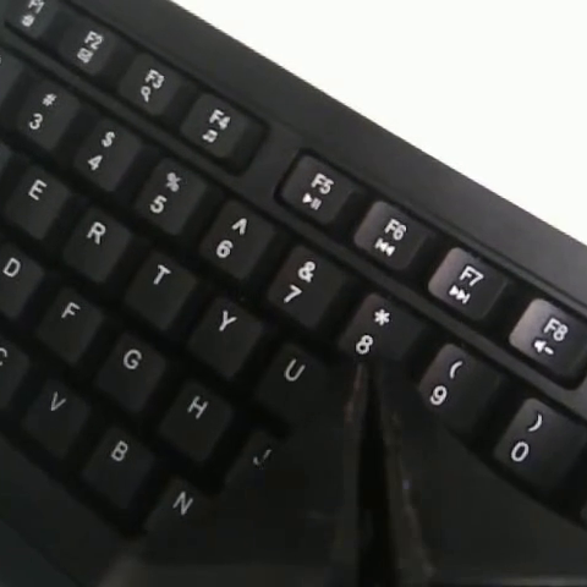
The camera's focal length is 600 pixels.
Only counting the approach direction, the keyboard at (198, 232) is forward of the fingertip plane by 0.031 metres.
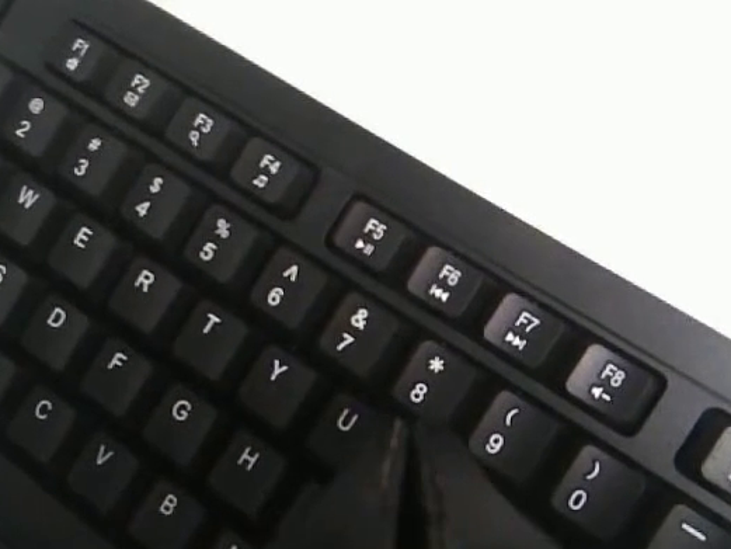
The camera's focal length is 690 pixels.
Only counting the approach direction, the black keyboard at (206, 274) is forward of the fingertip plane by 0.048 metres.
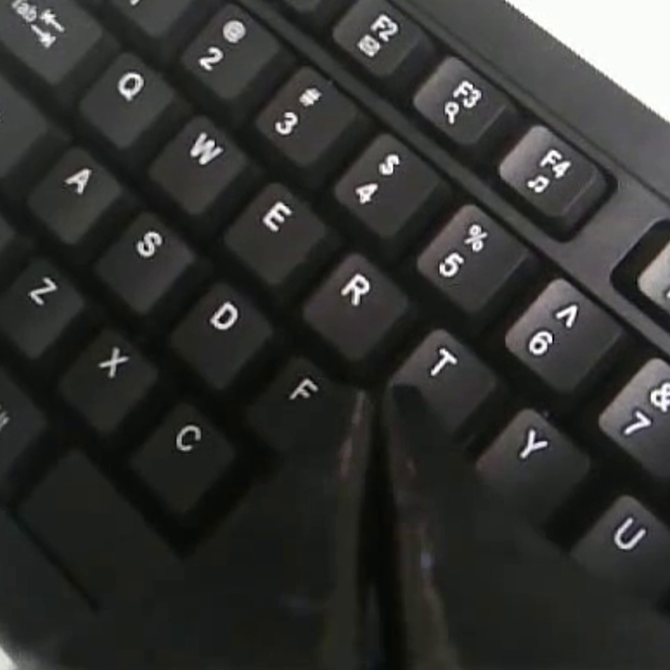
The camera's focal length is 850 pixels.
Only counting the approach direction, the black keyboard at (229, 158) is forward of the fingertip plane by 0.047 metres.
